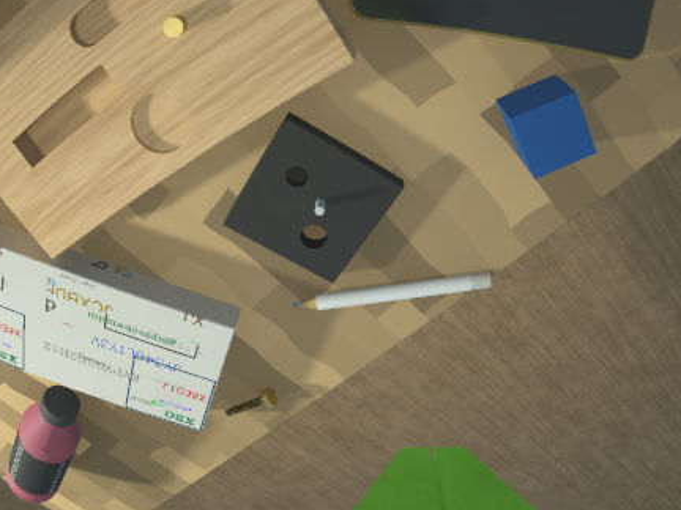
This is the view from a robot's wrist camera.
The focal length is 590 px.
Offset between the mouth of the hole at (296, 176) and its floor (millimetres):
6
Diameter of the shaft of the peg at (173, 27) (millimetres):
10
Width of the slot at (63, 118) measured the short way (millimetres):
20
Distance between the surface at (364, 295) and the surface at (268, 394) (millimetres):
109
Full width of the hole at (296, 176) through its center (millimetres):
12
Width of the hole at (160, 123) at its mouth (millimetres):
33
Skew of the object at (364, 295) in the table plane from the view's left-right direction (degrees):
10
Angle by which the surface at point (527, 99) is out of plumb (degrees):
0
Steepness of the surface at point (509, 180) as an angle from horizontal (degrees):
0
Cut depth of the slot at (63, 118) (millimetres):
17
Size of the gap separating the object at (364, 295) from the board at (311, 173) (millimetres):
11
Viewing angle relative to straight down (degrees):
31
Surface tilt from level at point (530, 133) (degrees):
0
